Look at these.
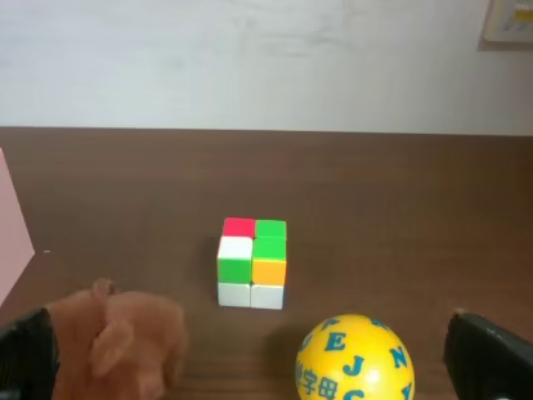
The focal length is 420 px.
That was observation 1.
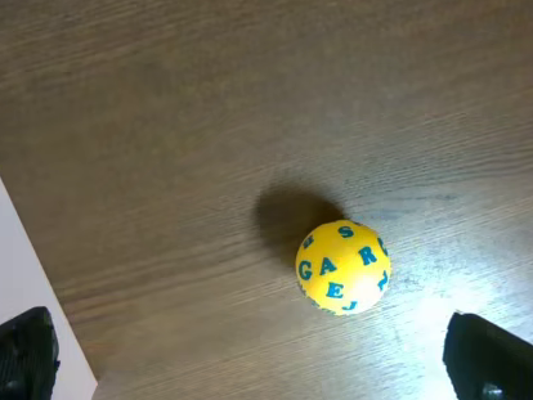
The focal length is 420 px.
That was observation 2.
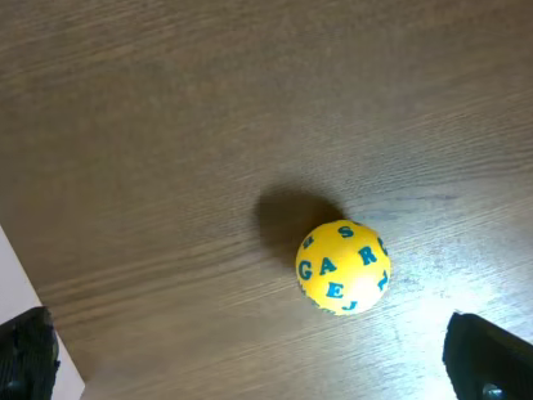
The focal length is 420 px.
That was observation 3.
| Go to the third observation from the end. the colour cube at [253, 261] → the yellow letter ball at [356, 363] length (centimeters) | 10.5 |
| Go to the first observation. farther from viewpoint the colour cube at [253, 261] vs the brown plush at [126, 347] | colour cube |
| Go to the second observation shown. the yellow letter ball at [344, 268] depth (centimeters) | 26.5 |
